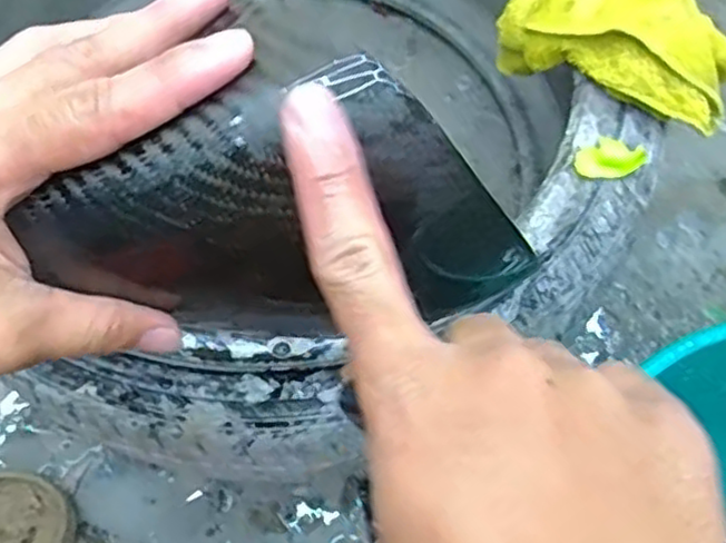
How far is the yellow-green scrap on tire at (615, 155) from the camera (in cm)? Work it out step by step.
Edges: (573, 157), (649, 158)
True span ≈ 5.1 cm
Span in the image = √((649 - 573)² + (158 - 157)²) = 76 px
Focal length ≈ 760 px
Depth = focal length · true span / span in the image = 760 · 5.1 / 76 = 51.0 cm
